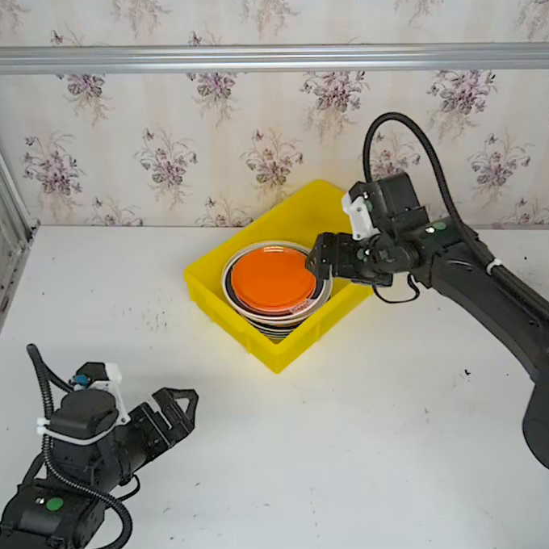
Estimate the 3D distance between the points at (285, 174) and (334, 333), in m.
0.350
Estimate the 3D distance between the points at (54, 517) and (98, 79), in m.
0.788
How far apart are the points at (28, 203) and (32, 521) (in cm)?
82.9
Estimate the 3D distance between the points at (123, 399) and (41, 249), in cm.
60.9
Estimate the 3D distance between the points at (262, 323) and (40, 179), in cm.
57.0
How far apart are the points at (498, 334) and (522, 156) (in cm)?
69.3
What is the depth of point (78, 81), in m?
1.066
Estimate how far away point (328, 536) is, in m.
0.838
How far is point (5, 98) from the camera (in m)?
1.119
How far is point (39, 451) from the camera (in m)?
0.607
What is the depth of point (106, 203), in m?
1.236
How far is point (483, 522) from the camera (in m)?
0.859
